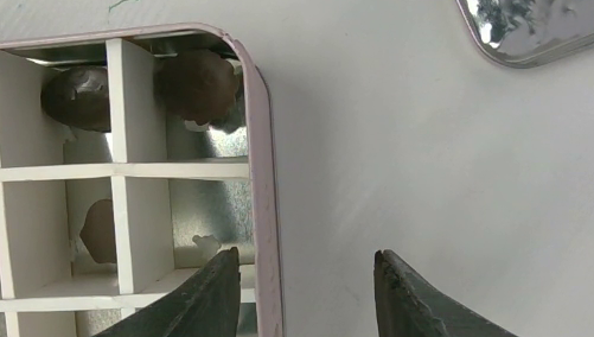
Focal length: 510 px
1. how far away is the spot at <80, 19> from the camera in this shot
Use a full sentence.
The z-distance from the camera to the spot at <80, 19> is 22.7 centimeters.
2. What distance separates the spot at <407, 248> from the camera? Use a full sentence.
The range from the camera to the spot at <407, 248> is 22.1 centimeters.
3. Report the depth value at the spot at <550, 301>. Use a full sentence.
From where the picture was taken, the spot at <550, 301> is about 21.7 centimeters away.
4. Estimate the distance from the camera to the spot at <493, 245>. Use a full sentence.
In this image, the depth of the spot at <493, 245> is roughly 21.8 centimeters.
5. What is the distance between the camera and the spot at <442, 97>? Use a full sentence.
The spot at <442, 97> is at a depth of 21.9 centimeters.
6. If I'm looking through this camera, how far away is the spot at <39, 252>? Use a full sentence.
The depth of the spot at <39, 252> is 19.7 centimeters.
7. depth of the spot at <27, 56>
Use a full sentence.
The spot at <27, 56> sits 19.8 centimeters from the camera.
